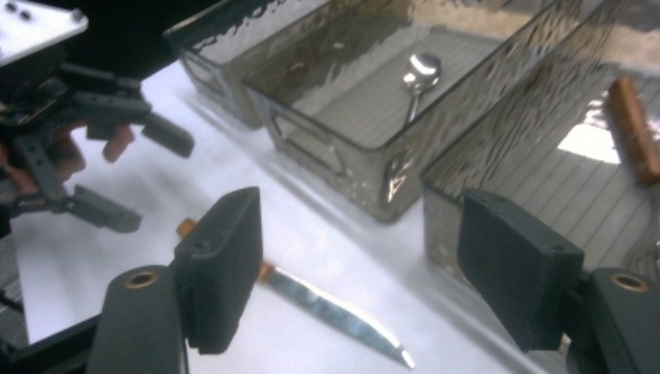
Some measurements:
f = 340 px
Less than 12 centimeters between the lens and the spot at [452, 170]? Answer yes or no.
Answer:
no
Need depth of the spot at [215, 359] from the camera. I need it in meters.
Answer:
0.210
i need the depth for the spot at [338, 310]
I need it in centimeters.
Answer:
21.1
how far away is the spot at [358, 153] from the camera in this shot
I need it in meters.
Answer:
0.195
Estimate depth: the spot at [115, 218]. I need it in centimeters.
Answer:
21.4
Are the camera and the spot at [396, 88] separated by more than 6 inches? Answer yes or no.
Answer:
yes
